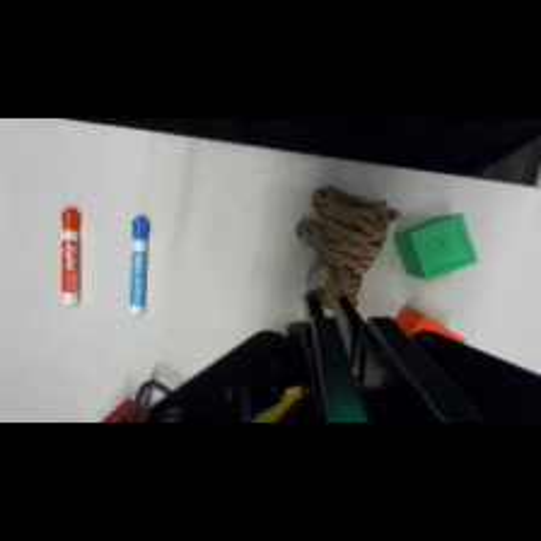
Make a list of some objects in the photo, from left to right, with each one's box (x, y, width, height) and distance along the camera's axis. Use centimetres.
red marker: [63, 208, 19, 99], 37.1 cm
red object: [63, 208, 19, 24], 37.1 cm
red object: [63, 242, 17, 50], 37.4 cm
blue marker: [130, 217, 20, 99], 36.7 cm
tiger plush toy: [297, 188, 104, 121], 31.2 cm
green cube: [396, 215, 82, 65], 31.9 cm
orange block: [396, 307, 70, 36], 34.5 cm

